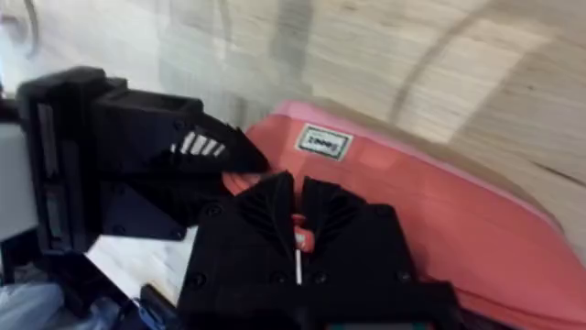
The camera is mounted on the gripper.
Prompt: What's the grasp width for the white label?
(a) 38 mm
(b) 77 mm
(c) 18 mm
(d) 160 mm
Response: (c) 18 mm

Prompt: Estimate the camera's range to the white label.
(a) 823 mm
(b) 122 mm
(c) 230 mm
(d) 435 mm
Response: (c) 230 mm

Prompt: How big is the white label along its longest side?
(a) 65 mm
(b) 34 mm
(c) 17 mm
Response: (b) 34 mm

